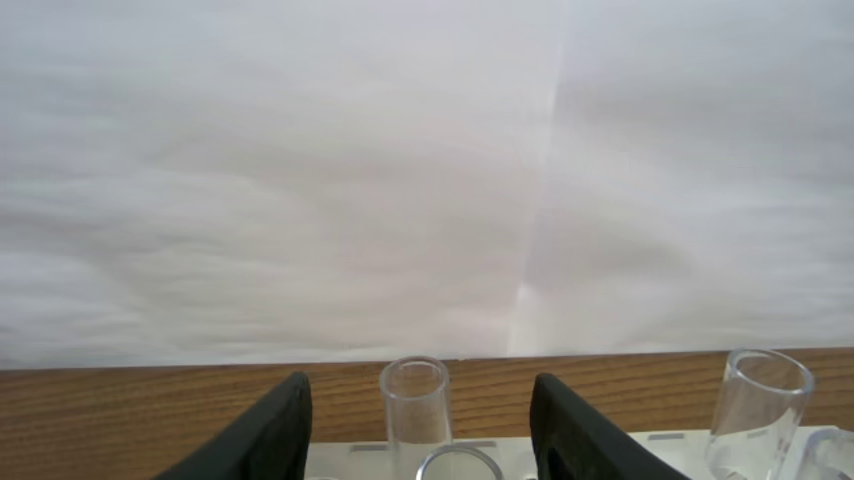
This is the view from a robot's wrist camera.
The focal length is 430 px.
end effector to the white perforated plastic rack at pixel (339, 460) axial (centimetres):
7.8
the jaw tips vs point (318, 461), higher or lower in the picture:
higher
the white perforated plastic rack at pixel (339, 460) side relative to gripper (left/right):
left
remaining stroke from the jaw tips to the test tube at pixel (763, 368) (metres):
0.169
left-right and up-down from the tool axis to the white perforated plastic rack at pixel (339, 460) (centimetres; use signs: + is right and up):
-4.7, -13.1
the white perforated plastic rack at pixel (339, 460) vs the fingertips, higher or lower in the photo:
lower
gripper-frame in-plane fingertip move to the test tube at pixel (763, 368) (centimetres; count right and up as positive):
22.8, -13.6
